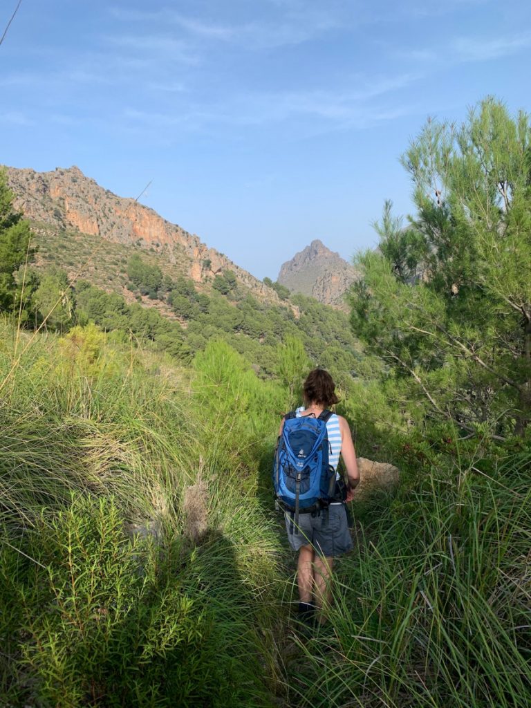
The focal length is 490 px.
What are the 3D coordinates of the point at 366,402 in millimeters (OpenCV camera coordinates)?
(1595, 762, 7824)

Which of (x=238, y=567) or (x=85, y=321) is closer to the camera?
(x=238, y=567)

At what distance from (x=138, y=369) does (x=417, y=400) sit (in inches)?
172

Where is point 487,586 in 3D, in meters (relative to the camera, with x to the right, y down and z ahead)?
(0.83, 0.87, 1.85)

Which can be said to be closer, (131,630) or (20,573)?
(131,630)

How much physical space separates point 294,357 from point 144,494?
4.16m

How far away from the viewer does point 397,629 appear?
1.75 m

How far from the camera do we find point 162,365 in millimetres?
5020

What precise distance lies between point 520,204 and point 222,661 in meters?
5.58

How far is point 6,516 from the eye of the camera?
2.04 metres

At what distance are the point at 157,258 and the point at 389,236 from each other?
70481 millimetres

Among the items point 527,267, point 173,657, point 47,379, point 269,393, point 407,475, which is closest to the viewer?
point 173,657

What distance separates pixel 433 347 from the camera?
702 cm

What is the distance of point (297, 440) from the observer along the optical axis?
8.82ft

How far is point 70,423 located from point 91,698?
5.98ft

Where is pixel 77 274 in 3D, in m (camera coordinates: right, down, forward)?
(-1.14, -0.48, 2.98)

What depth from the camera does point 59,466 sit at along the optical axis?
2518 mm

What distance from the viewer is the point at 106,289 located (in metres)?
50.1

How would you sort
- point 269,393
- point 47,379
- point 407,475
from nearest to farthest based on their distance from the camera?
1. point 407,475
2. point 47,379
3. point 269,393

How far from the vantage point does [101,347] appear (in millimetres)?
4723

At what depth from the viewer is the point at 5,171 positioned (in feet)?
60.1

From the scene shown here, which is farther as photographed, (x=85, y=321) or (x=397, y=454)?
(x=85, y=321)

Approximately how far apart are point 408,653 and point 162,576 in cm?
89
